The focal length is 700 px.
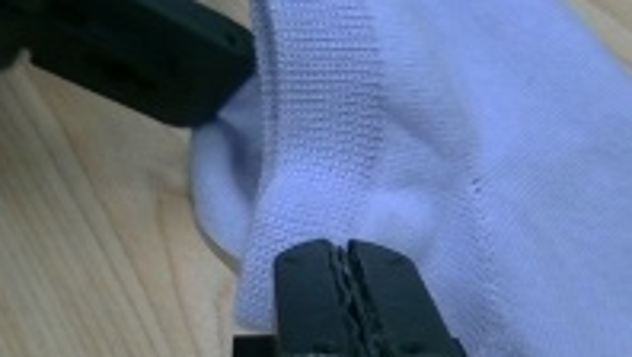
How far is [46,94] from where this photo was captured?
0.548ft

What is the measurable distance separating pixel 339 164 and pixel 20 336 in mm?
71

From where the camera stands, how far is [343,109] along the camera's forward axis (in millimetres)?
123

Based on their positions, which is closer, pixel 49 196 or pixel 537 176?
pixel 537 176

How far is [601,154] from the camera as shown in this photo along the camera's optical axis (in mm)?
133

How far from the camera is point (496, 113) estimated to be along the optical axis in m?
0.137

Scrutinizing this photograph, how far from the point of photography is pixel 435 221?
0.357ft

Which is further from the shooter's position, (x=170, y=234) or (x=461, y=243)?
(x=170, y=234)

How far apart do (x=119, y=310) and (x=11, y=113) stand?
0.063 meters

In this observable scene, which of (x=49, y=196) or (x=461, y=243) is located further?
(x=49, y=196)

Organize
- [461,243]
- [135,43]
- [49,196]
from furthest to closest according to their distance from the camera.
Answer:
[49,196]
[135,43]
[461,243]

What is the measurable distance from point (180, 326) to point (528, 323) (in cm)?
6.3

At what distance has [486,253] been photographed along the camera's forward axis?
10.4cm

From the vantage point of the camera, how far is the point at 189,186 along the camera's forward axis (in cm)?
14.8

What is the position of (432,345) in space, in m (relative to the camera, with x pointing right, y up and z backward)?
(0.012, -0.018, -0.073)

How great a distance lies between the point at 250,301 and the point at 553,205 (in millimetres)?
58

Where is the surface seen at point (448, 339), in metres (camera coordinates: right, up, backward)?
(0.014, -0.017, -0.074)

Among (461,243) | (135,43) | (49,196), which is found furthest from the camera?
(49,196)

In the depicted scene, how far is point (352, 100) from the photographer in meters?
0.122

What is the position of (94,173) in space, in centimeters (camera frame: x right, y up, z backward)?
(-4.9, 0.1, -15.1)

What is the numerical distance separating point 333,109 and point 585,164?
49 mm

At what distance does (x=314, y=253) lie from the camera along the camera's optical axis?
9.6 cm
